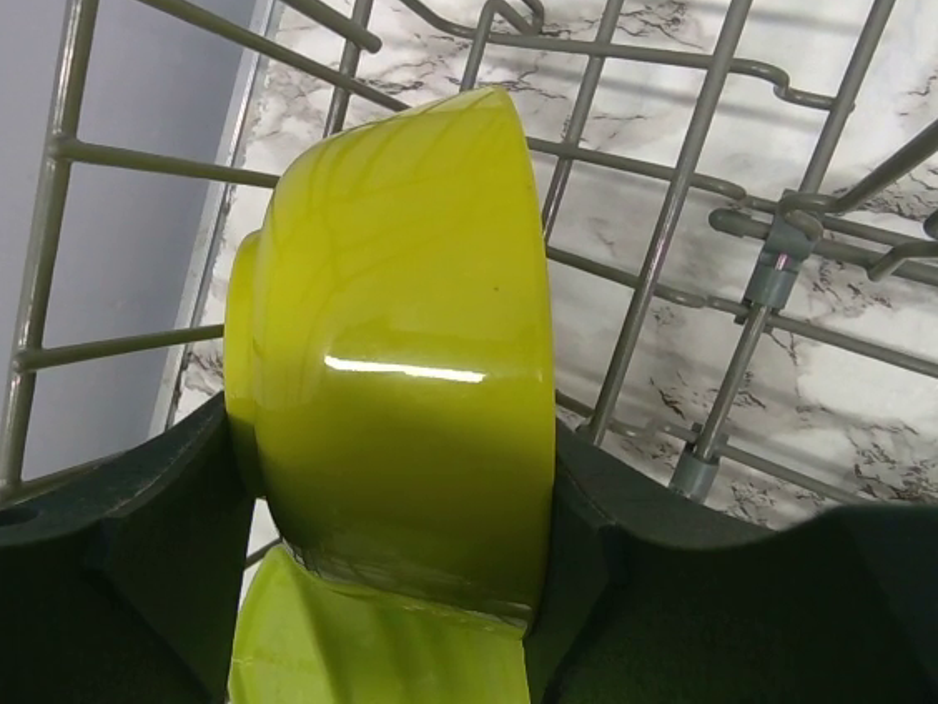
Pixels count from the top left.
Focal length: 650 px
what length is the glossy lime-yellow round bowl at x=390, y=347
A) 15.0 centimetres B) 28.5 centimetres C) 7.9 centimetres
C) 7.9 centimetres
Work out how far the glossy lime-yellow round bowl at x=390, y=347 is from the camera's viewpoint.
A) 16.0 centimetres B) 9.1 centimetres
B) 9.1 centimetres
